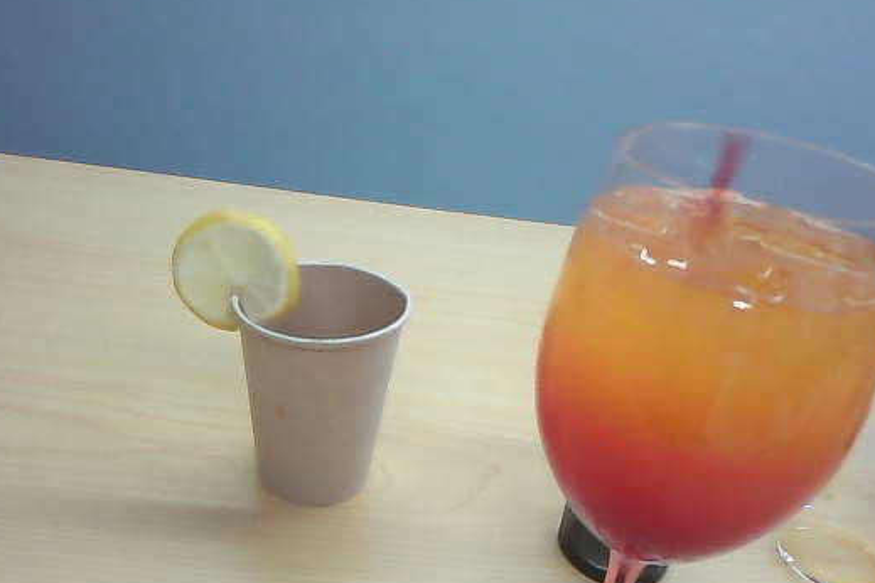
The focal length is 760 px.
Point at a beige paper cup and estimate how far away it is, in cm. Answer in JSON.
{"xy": [317, 363], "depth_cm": 30.1}
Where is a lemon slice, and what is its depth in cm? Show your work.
Location: (231, 253)
Endpoints: (174, 287), (291, 248)
Size in pixels = √((291 - 174)² + (287 - 248)²) = 123 px
Physical size ≈ 5.4 cm
Depth = focal length · physical size / size in pixels = 760 · 5.4 / 123 = 33.4 cm
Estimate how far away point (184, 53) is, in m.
0.646
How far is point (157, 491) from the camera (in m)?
0.350
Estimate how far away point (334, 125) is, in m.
0.674
